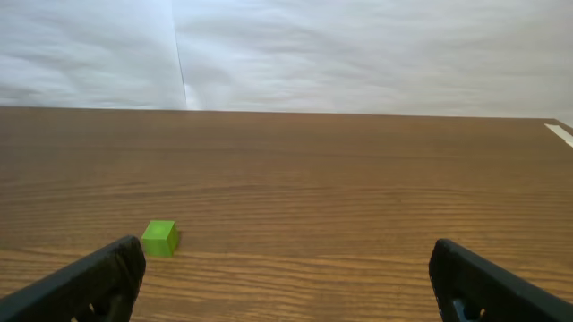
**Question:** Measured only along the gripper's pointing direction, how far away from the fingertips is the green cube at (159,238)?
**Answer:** Roughly 15.4 centimeters ahead of the tips.

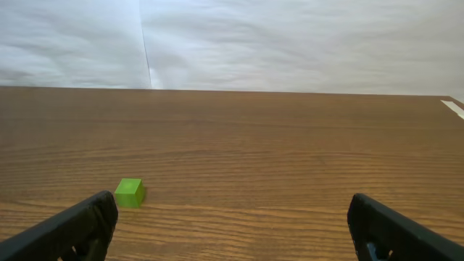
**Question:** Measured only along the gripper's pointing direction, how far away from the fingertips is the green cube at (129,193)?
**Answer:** Roughly 15.4 centimeters ahead of the tips.

